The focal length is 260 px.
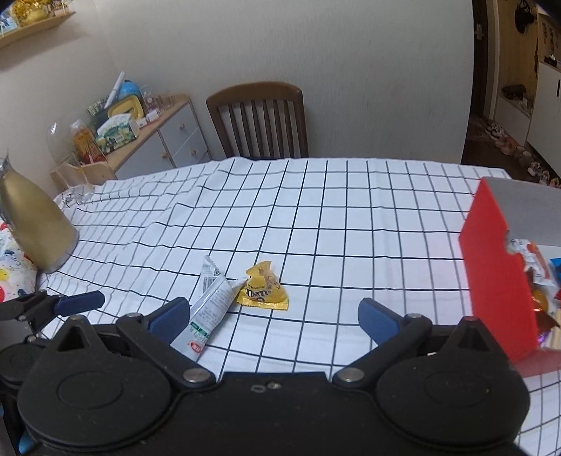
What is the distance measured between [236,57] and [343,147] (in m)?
0.62

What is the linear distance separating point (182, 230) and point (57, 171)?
1.791 feet

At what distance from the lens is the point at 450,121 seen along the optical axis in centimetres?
89.6

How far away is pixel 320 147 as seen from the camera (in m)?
1.15

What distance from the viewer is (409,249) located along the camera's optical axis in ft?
1.01

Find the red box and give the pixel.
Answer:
(498, 281)

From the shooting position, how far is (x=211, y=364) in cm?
25.8

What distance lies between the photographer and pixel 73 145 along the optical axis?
611 millimetres

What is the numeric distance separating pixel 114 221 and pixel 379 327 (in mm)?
555

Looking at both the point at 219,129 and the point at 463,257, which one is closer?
the point at 463,257

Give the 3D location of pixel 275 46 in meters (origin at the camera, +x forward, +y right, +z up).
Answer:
(0.822, 0.000, 0.754)

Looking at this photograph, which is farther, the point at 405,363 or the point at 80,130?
the point at 80,130

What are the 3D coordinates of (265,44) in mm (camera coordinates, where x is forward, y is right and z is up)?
(820, -36, 764)

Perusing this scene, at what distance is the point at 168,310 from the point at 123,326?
3.0 cm

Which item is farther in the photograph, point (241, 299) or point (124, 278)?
point (124, 278)

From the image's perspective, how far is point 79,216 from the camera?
55.2 cm

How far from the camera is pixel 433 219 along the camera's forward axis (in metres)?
0.33

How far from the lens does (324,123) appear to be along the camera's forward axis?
104.9 centimetres
